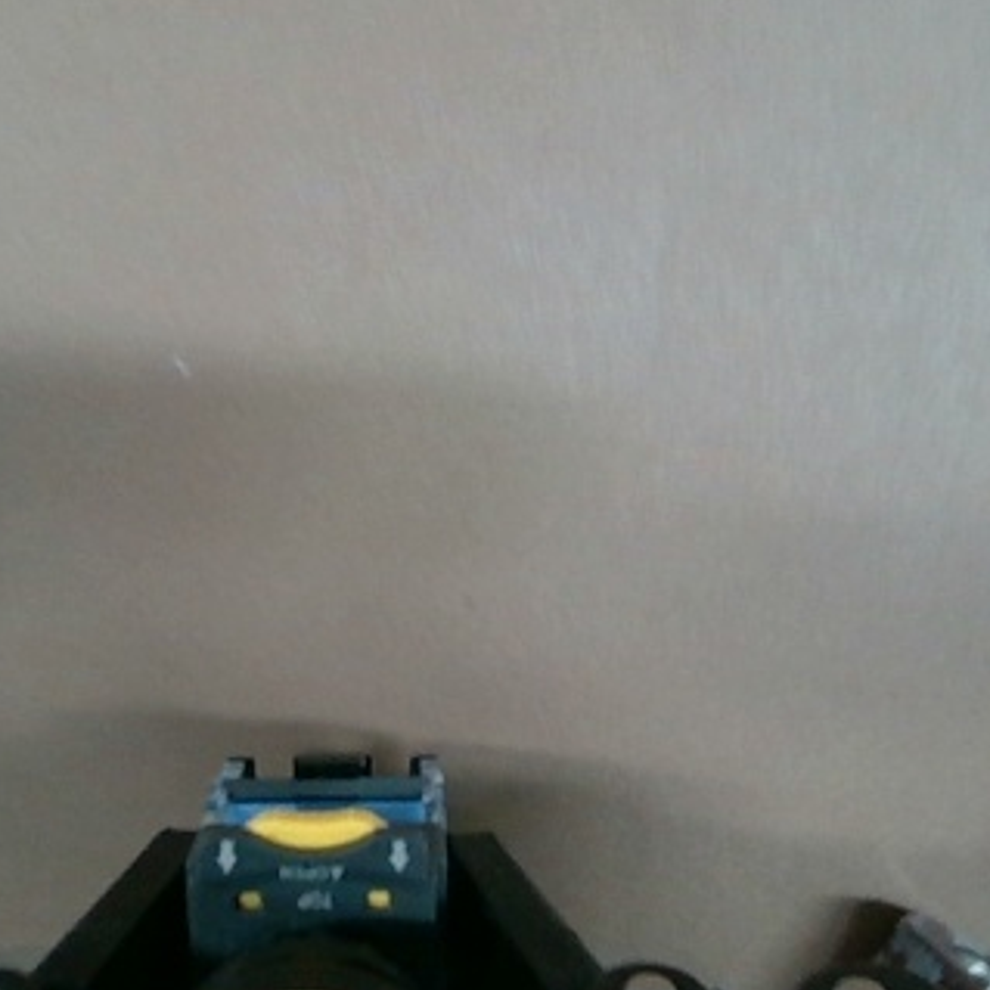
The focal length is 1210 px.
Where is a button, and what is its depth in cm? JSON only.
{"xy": [290, 827], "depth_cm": 12.8}
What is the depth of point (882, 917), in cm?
18.3
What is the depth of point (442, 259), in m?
0.174
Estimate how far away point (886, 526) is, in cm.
17.8
